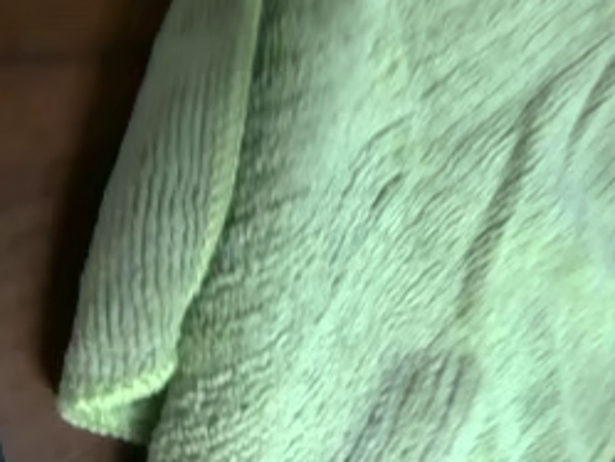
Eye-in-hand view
Please report the distance between the lens and the cloth at 418,211. Roughly is fine. Answer in a sentence. It's 22 centimetres away.
So how much further back is the spot at pixel 344,339 than the spot at pixel 314,67, then? Roughly is fine. Answer in a sentence. My estimate is 4 centimetres.
Tell me the distance from the camera to the spot at pixel 62,324. Roughly is fine. Tell me briefly. About 14 centimetres.
quick q: the spot at pixel 85,250 farther from cam than the spot at pixel 428,139? No.
